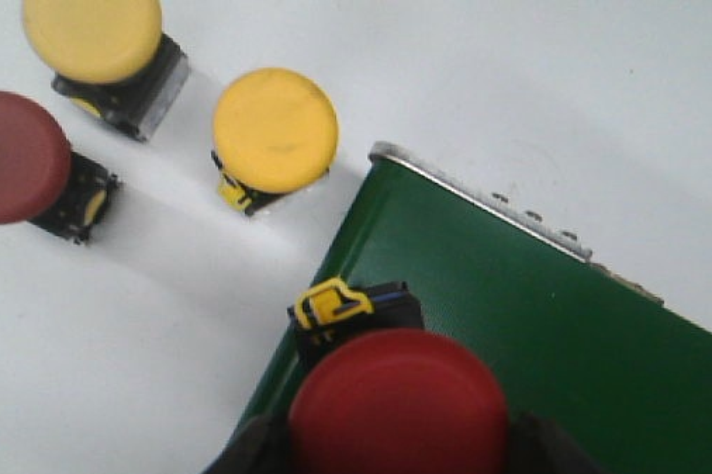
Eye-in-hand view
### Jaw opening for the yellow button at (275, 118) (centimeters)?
3.7

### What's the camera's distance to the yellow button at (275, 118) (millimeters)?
210

